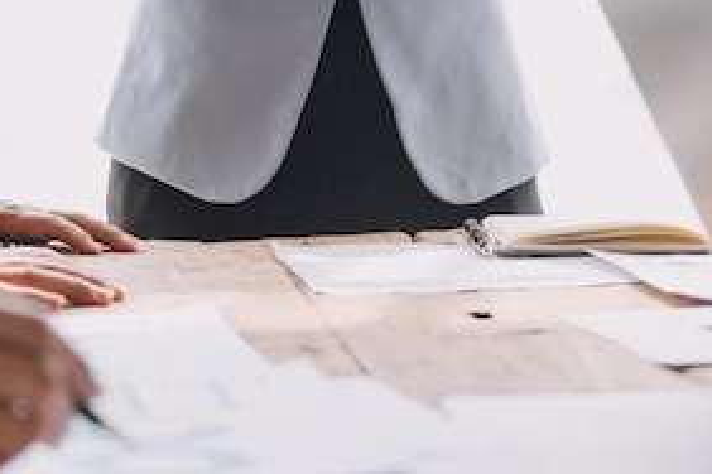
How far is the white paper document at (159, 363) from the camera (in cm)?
111.7
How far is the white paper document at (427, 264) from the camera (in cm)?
160.8
